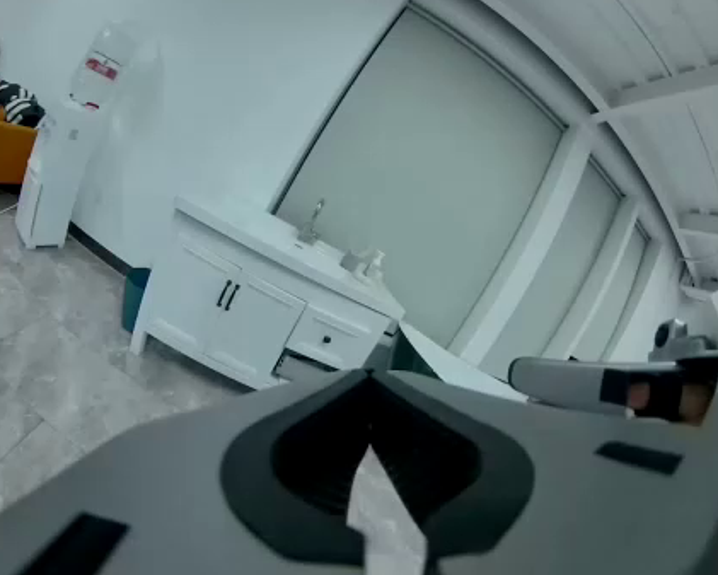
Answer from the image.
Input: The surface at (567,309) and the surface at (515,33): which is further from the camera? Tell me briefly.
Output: The surface at (567,309) is more distant.
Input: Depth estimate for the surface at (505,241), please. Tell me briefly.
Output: 1.73 meters, roughly.
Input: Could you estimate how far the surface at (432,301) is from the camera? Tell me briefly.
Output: It's roughly 1.79 meters from the lens.
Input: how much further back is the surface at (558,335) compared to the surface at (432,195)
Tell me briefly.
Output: Something like 0.48 meters.
